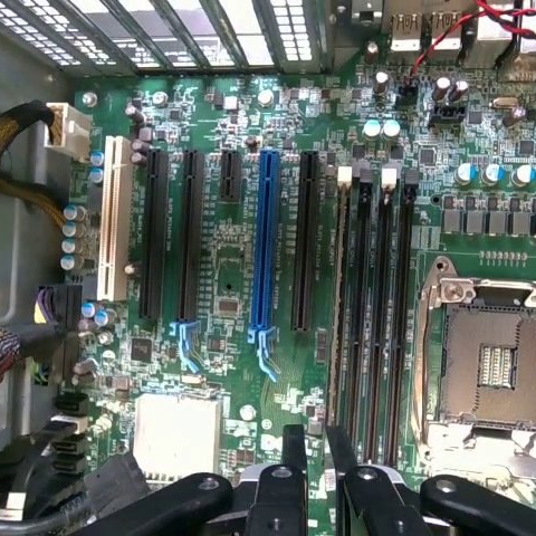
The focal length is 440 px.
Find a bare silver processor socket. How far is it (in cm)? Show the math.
Pixel: (499, 370)
Opposite edges: (493, 466), (504, 279)
Size in pixels = √((504 - 493)² + (466 - 279)²) = 187 px
Physical size ≈ 8.8 cm
Depth = focal length · physical size / size in pixels = 440 · 8.8 / 187 = 20.7 cm
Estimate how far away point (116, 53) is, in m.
0.22
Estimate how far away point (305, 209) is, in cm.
22.0
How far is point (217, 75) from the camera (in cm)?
23.5
